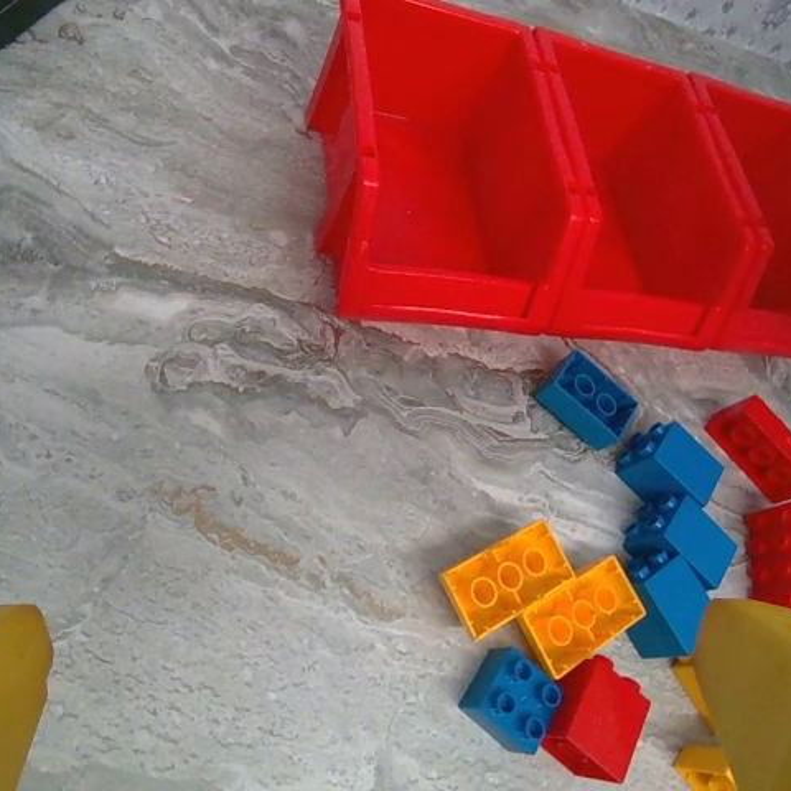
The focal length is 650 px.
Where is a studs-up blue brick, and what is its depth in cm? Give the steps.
Position in the image: (511, 699)
Opposite edges: (475, 678), (549, 721)
Apparent size = sqrt((549 - 475)^2 + (721 - 678)^2) = 86 px
Real size ≈ 3.6 cm
Distance = focal length * real size / apparent size = 650 * 3.6 / 86 = 27.2 cm
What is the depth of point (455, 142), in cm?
42.2
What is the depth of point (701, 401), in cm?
41.7
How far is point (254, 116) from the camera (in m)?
0.382
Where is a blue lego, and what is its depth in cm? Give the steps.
Position in the image: (661, 462)
Opposite edges: (633, 437), (706, 503)
Apparent size = sqrt((706 - 633)^2 + (503 - 437)^2) = 98 px
Real size ≈ 5.1 cm
Distance = focal length * real size / apparent size = 650 * 5.1 / 98 = 33.8 cm
